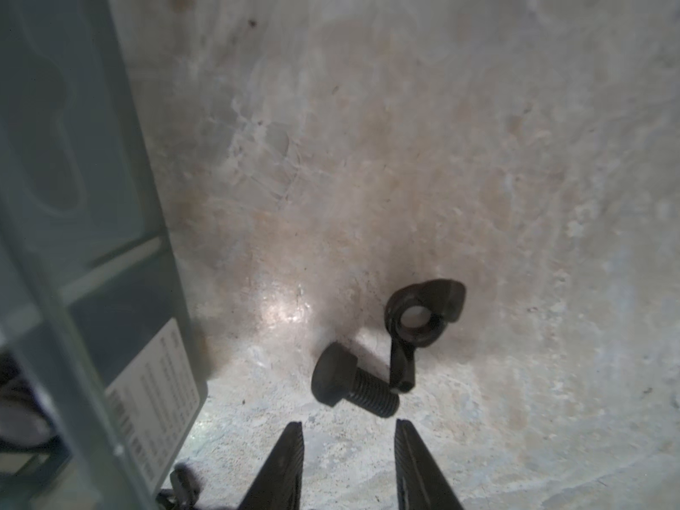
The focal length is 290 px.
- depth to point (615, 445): 11.7 centimetres
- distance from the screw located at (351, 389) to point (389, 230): 5.4 centimetres
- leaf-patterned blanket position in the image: Not in this picture
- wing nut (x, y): (417, 323)
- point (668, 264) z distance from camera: 8.8 centimetres
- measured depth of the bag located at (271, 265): Not in frame
